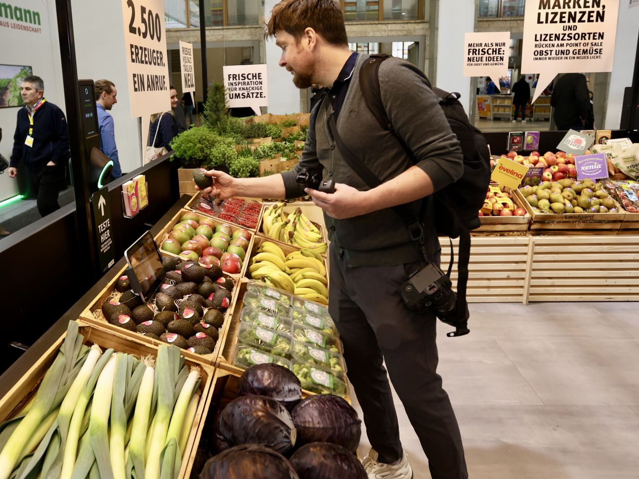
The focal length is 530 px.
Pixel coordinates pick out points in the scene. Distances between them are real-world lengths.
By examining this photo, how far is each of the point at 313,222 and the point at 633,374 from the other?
7.94 feet

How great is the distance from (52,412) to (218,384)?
518mm

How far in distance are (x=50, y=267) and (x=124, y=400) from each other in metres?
0.83

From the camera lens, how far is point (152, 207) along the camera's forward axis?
11.4ft

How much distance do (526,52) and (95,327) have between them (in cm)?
449

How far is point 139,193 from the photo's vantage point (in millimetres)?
2928

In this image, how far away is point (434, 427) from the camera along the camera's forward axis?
6.04ft

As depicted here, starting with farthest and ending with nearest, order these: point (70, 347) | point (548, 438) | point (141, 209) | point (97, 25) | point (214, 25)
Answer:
1. point (214, 25)
2. point (97, 25)
3. point (141, 209)
4. point (548, 438)
5. point (70, 347)

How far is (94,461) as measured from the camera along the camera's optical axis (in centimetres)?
131

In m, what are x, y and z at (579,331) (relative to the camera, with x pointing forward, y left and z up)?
(3.75, -1.82, -0.64)

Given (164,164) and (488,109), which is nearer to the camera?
(164,164)

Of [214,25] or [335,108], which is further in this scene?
[214,25]

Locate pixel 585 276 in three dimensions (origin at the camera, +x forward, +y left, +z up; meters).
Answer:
(4.23, -2.11, -0.29)

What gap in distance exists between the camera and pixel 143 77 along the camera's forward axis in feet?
9.59

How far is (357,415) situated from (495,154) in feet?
14.1

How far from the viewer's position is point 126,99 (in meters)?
8.55

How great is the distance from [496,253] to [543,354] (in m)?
0.93

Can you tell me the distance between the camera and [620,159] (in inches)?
178

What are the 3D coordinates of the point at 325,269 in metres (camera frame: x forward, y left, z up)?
(3.44, -0.04, -0.19)

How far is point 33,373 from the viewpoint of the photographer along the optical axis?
154 cm

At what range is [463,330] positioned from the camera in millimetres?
1880

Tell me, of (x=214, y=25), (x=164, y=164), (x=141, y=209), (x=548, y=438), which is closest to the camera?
(x=548, y=438)
